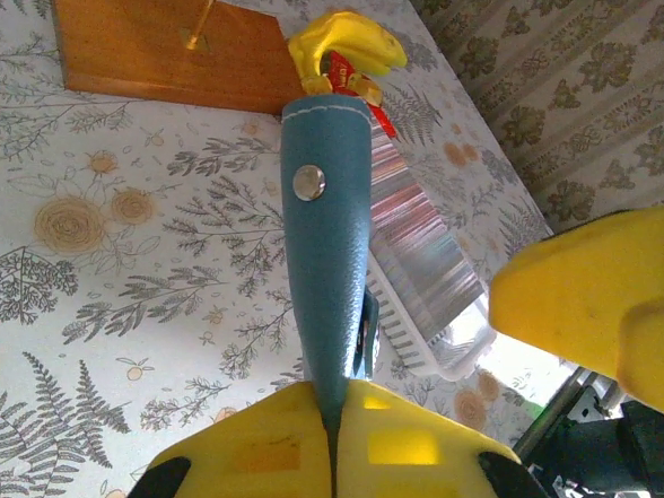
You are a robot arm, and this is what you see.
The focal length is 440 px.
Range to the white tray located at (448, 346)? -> about 362 millimeters
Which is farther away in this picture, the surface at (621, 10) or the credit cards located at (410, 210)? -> the surface at (621, 10)
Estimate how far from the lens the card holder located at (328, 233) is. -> about 79 millimeters
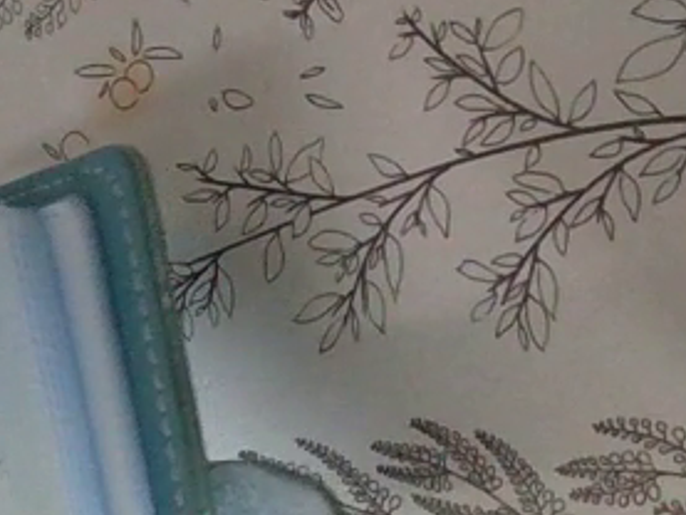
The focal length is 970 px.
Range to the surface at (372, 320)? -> about 137 millimeters
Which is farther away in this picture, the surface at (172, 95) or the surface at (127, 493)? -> the surface at (172, 95)
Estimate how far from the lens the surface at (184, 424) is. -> about 120 millimeters
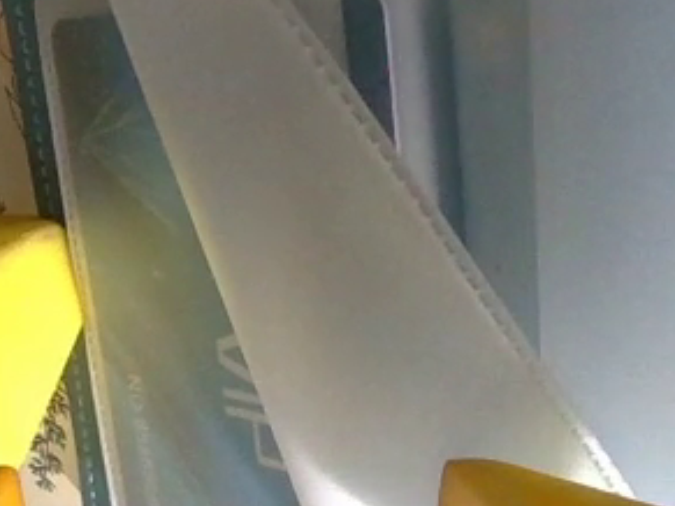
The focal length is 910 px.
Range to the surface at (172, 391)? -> about 144 millimeters
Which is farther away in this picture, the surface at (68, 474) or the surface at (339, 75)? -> the surface at (68, 474)
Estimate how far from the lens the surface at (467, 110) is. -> about 107 millimeters
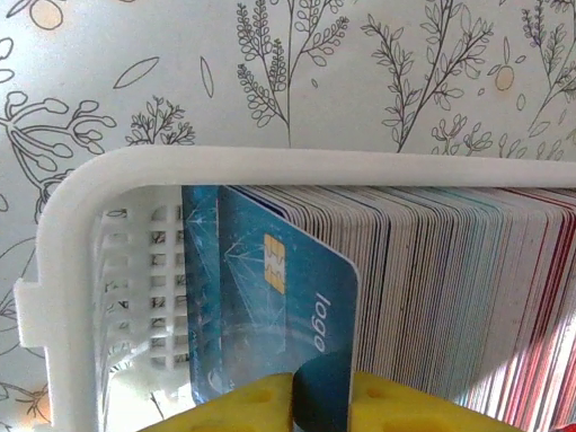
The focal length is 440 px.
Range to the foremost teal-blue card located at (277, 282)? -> about 90 millimeters
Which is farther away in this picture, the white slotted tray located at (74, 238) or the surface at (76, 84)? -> the surface at (76, 84)
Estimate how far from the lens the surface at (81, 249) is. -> about 88 millimeters
